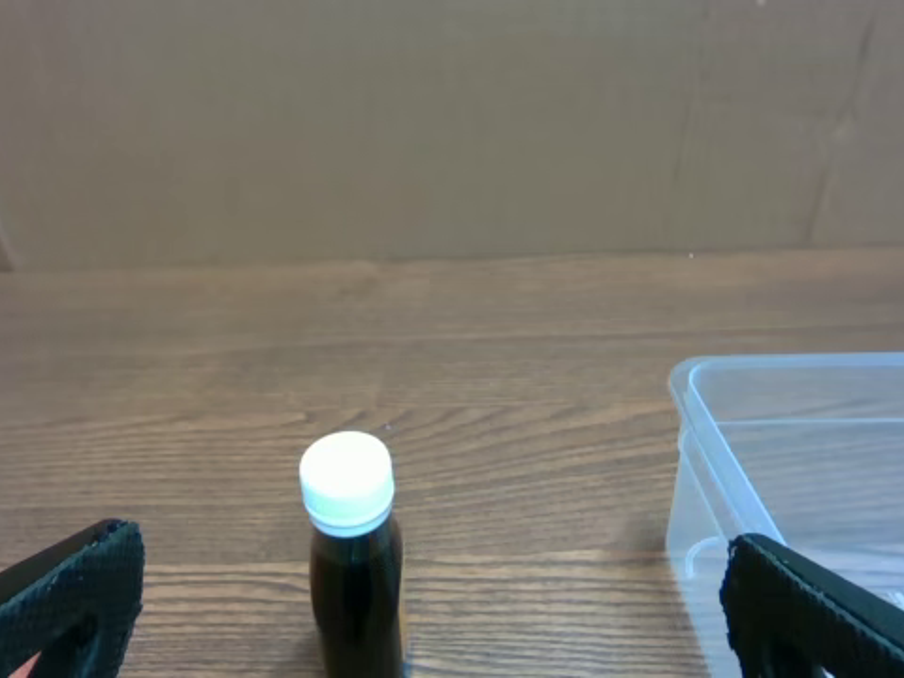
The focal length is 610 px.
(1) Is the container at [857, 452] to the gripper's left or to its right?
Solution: right
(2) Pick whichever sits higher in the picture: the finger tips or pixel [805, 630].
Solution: The finger tips
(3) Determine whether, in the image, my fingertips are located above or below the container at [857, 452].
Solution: Below
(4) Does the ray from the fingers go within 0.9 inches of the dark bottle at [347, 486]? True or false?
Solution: False
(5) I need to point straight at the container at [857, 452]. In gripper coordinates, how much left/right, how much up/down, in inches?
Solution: right by 7.7, down by 3.7
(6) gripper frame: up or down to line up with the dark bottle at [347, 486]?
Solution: down
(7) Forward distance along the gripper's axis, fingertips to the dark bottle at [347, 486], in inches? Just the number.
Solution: 3.1
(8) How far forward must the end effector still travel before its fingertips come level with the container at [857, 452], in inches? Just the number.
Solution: 6.1
